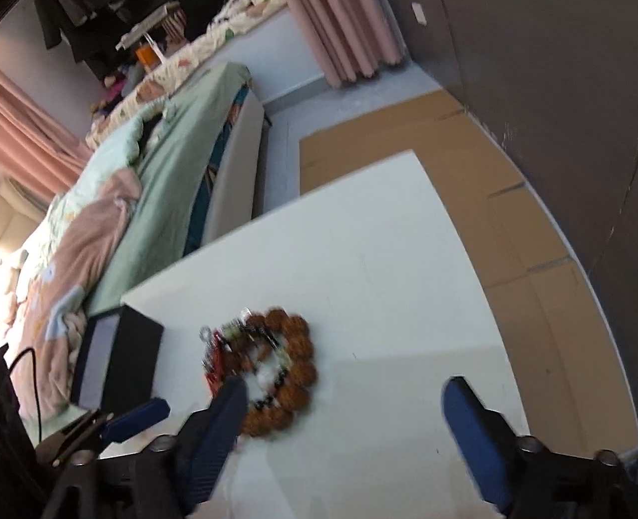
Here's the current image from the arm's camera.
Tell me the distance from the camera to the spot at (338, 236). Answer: That's 25.7 centimetres.
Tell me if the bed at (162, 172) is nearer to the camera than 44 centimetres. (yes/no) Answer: No
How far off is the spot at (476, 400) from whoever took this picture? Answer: 8.0 centimetres or so.
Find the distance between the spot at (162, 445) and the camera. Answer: I'd say 6.5 centimetres.
